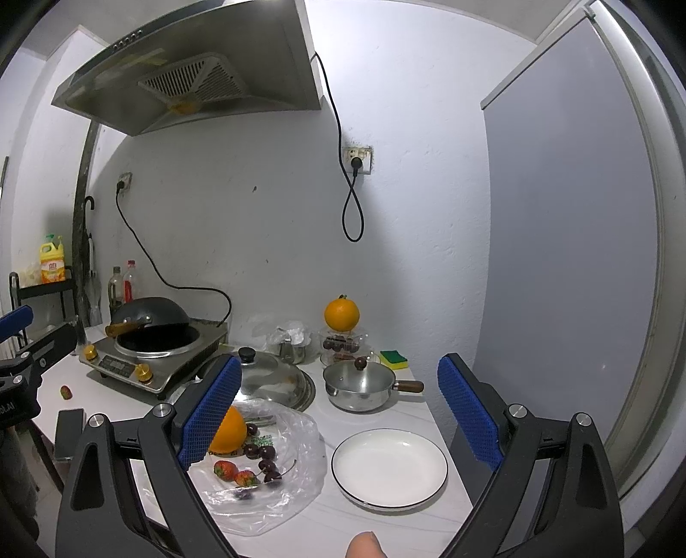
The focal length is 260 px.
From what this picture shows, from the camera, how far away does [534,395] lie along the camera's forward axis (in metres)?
0.367

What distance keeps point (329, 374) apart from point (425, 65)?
1.103 m

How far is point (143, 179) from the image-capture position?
81.5 cm

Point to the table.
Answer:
(386, 528)

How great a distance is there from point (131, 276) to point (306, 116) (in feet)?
2.855

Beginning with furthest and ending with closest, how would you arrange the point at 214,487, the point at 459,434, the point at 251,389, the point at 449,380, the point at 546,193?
the point at 459,434 > the point at 251,389 > the point at 546,193 > the point at 214,487 > the point at 449,380

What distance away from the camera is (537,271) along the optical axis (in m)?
0.405

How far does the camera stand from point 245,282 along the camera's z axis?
0.843 meters

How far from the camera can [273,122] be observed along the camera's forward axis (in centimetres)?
77.6

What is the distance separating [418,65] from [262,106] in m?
0.604

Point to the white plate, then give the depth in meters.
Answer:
(389, 468), 0.348 meters

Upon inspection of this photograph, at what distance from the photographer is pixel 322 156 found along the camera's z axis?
785 mm

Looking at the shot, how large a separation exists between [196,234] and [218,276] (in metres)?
0.177

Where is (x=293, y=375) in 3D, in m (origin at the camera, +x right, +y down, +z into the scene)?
(-0.107, 0.224, 0.598)

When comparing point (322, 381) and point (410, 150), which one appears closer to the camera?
point (322, 381)

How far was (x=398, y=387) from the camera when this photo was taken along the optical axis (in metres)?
0.553

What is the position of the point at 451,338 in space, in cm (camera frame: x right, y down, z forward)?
(38.5, 19.7, 83.5)

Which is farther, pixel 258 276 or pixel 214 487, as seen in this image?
pixel 258 276

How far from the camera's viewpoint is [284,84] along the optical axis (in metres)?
0.613
